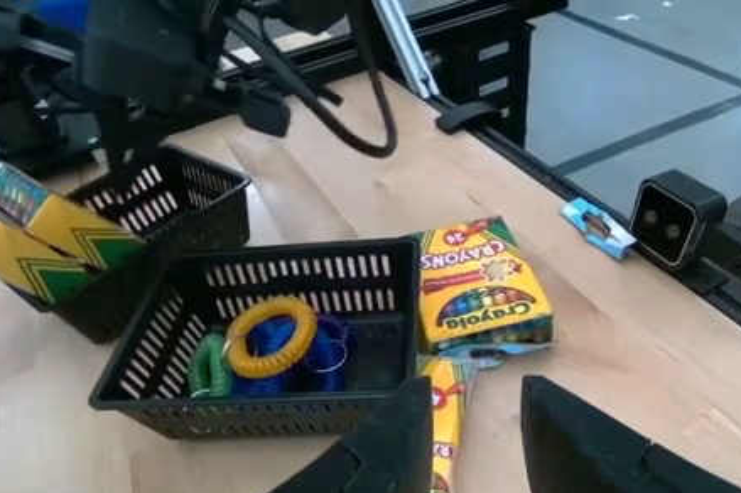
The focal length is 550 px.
[INFO] the small packet at (x=449, y=372) forward separation from the gripper tips along the gripper's axis: 7 inches
[INFO] forward fingertip travel left to the yellow-green crayon box at (x=483, y=304): 8 inches
[INFO] the yellow-green crayon box at (x=483, y=304) left-right relation to gripper: Right
